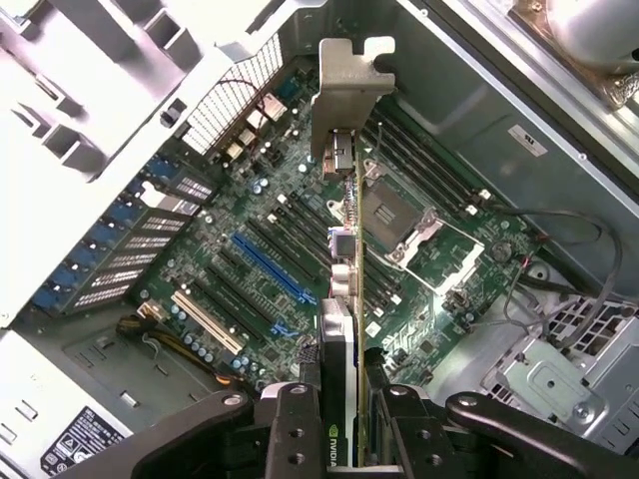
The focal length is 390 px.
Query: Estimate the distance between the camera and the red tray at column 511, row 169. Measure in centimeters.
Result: I can't see the red tray here.
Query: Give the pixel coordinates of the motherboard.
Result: column 250, row 230
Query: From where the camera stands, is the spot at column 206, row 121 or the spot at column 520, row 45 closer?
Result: Comparing the spot at column 206, row 121 with the spot at column 520, row 45, the nearer to the camera is the spot at column 206, row 121.
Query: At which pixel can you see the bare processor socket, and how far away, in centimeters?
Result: column 394, row 215, 39.6 cm
